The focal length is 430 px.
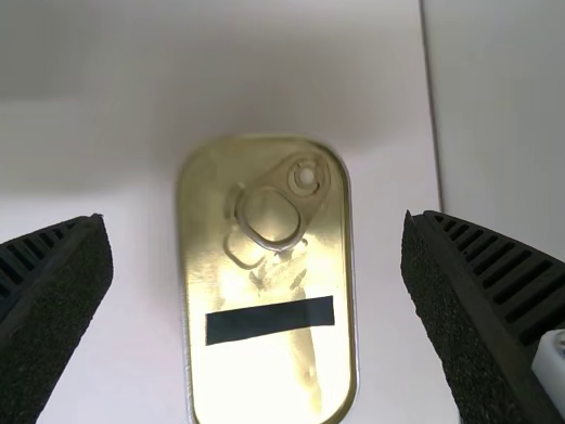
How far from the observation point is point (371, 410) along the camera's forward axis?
196 mm

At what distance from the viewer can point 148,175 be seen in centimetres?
16.7

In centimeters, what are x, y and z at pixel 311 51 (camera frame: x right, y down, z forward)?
(1.2, -6.8, 17.8)

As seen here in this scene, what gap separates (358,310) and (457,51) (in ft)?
0.405

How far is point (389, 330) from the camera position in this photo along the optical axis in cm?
19.5

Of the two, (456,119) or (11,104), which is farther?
(456,119)

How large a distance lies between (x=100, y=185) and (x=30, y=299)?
9.1 centimetres

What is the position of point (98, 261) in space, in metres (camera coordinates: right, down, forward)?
(-0.047, 0.013, 0.110)

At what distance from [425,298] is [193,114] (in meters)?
0.114

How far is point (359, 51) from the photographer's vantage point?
0.183 metres

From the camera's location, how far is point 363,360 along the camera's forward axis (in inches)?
7.60

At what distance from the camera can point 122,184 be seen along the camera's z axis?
165 mm

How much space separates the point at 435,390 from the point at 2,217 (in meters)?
0.199

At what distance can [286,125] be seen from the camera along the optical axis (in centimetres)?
17.8

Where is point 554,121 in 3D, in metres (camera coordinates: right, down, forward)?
(0.129, -0.043, 0.197)

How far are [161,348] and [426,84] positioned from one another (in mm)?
162

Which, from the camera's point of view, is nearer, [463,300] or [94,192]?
[463,300]

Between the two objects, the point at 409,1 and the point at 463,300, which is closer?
the point at 463,300

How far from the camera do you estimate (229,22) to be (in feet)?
0.556

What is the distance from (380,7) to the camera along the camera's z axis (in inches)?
7.23

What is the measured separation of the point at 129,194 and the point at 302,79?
84 millimetres

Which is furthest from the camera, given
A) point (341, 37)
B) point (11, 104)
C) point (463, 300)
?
point (341, 37)

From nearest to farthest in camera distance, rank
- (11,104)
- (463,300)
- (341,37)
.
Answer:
(463,300)
(11,104)
(341,37)
